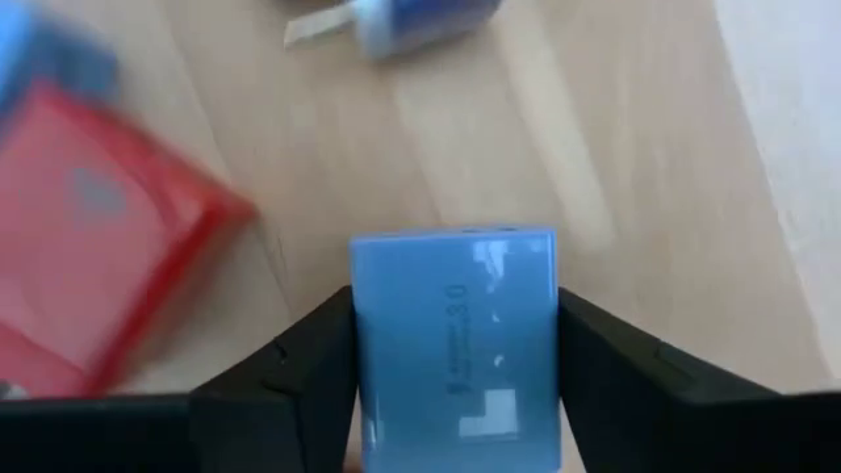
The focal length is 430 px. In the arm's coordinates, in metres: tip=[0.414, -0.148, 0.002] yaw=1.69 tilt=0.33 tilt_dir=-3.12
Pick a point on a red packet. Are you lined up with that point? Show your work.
Red packet: at (118, 218)
Spot straight below the gripper: (461, 307)
Error right in the picture ≈ -0.072 m
Error up in the picture ≈ 0.023 m
Picture right, in the arm's axes = (cos(yaw), sin(yaw)) = (cos(1.69), sin(1.69)) = (-0.119, 0.993)
Picture up, in the arm's axes = (-sin(yaw), cos(yaw)) = (-0.993, -0.119)
Move = error right × picture right + error up × picture up = -0.072 × (-0.119, 0.993) + 0.023 × (-0.993, -0.119) = (-0.014, -0.074) m
Goal = tip + move = (0.414, -0.148) + (-0.014, -0.074) = (0.400, -0.222) m
Length of the move = √((-0.014)² + (-0.074)²) = 0.075 m
Lined up (within 0.02 m)? 0.075 ≥ 0.02, so no
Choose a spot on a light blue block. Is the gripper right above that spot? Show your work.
Light blue block: at (454, 288)
Spot straight below the gripper: (461, 307)
Error right in the picture ≈ -0.004 m
Error up in the picture ≈ 0.009 m
Picture right, in the arm's axes = (cos(yaw), sin(yaw)) = (cos(1.69), sin(1.69)) = (-0.119, 0.993)
Picture up, in the arm's axes = (-sin(yaw), cos(yaw)) = (-0.993, -0.119)
Move = error right × picture right + error up × picture up = -0.004 × (-0.119, 0.993) + 0.009 × (-0.993, -0.119) = (-0.008, -0.005) m
Goal = tip + move = (0.414, -0.148) + (-0.008, -0.005) = (0.406, -0.153) m
Length of the move = √((-0.008)² + (-0.005)²) = 0.009 m
Lined up (within 0.02 m)? 0.009 < 0.02, so yes
